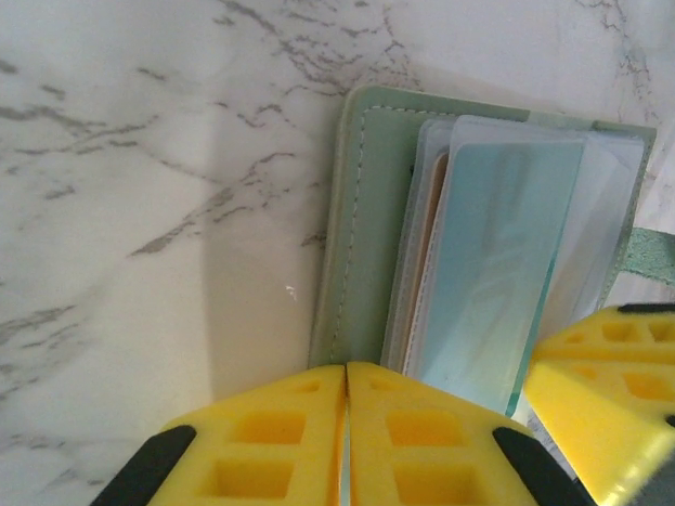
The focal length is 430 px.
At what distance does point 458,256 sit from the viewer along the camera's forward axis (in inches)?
3.39

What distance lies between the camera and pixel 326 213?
79 mm

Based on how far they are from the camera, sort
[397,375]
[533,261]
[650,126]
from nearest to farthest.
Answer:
1. [397,375]
2. [533,261]
3. [650,126]

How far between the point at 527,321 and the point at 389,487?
0.271 feet

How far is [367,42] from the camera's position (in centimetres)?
7.3

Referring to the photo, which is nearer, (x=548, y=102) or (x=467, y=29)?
(x=467, y=29)

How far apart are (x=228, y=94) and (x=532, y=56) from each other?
82 millimetres

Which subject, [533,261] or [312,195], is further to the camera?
[533,261]

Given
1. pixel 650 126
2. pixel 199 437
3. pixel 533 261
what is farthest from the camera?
pixel 650 126

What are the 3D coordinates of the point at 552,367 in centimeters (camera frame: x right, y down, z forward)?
(6.4, 3.4, 12.4)

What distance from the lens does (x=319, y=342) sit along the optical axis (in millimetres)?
84

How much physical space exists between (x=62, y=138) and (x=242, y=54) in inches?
1.02

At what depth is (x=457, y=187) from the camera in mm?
78

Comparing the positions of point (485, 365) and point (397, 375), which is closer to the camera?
point (397, 375)

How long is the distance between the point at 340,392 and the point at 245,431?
0.73 inches

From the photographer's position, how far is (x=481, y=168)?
0.263ft

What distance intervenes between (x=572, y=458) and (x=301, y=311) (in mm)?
95

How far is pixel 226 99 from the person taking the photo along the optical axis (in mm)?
60

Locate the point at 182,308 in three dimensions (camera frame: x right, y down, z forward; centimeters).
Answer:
(-2.4, 0.9, 6.6)

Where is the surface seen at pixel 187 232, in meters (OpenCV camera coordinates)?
(-0.022, -0.003, 0.063)

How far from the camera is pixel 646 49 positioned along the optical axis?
0.480ft

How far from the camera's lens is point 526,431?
0.205 ft
